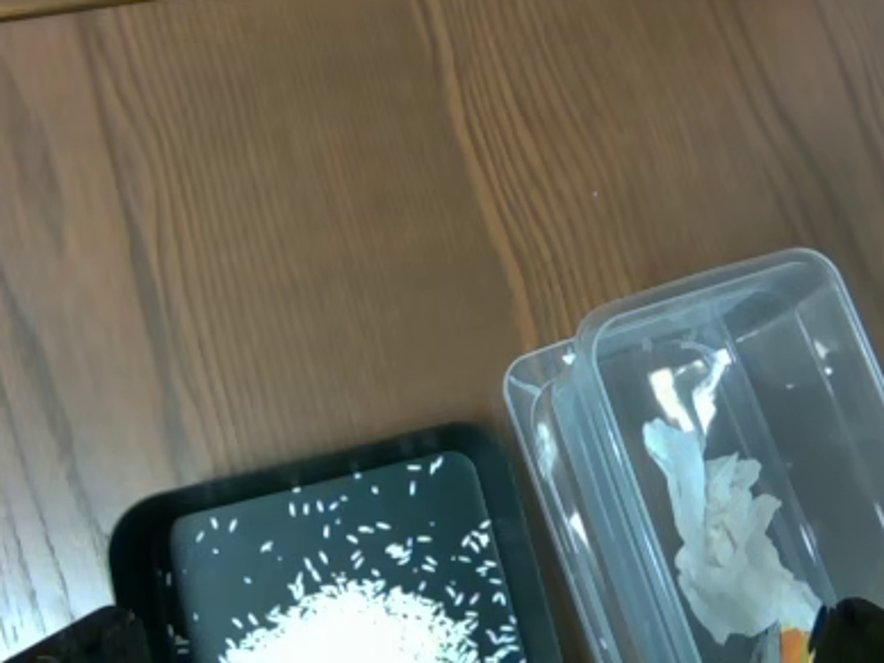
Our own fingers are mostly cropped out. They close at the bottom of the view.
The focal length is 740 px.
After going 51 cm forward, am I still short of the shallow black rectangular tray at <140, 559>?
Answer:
No
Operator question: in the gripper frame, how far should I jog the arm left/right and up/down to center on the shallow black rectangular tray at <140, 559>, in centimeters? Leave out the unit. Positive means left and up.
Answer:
(16.4, -16.3)
